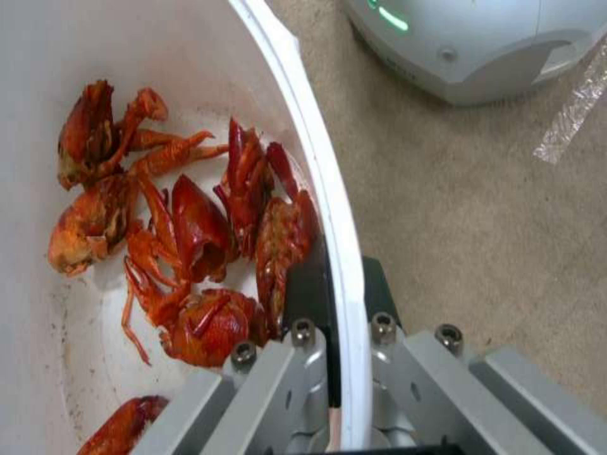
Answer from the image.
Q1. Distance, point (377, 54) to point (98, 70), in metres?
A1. 0.572 metres

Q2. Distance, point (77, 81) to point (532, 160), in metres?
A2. 0.730 metres

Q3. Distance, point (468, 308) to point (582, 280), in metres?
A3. 0.201 metres

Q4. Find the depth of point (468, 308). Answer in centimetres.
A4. 62.7 centimetres

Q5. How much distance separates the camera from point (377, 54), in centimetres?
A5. 64.2 centimetres

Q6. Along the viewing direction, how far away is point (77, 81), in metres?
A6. 0.185 metres

